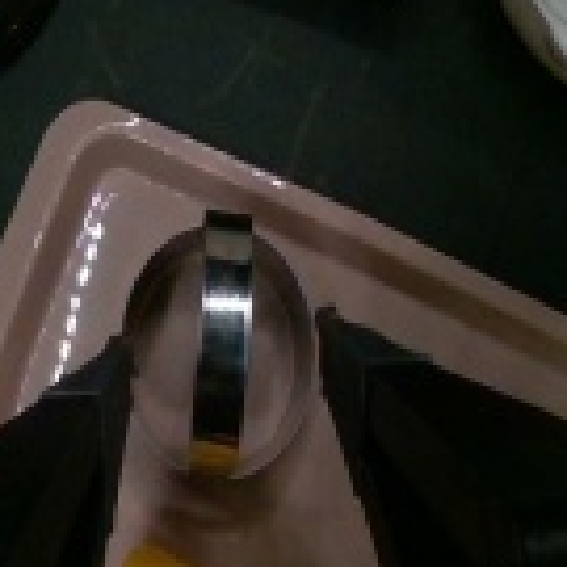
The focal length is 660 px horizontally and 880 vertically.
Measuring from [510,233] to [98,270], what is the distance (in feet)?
0.486

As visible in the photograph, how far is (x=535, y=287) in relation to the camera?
249mm

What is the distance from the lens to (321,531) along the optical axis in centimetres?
22.6

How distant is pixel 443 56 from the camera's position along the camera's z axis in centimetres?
24.9

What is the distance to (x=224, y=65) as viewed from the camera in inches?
9.33

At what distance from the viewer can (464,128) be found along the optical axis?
249mm

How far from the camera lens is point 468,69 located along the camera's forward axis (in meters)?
0.250

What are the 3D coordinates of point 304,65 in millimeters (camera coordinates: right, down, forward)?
(7, -60, 242)

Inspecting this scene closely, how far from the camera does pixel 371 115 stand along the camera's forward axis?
0.244m

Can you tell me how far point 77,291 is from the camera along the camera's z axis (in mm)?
219

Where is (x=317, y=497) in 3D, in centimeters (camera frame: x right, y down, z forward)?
(1.1, 5.4, 22.7)

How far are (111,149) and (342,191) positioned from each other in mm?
83

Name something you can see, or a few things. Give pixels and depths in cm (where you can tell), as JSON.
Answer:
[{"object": "cookie cutter", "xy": [224, 354]}, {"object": "pink plate", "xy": [527, 367], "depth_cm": 24.3}]

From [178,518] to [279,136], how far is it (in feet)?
0.348
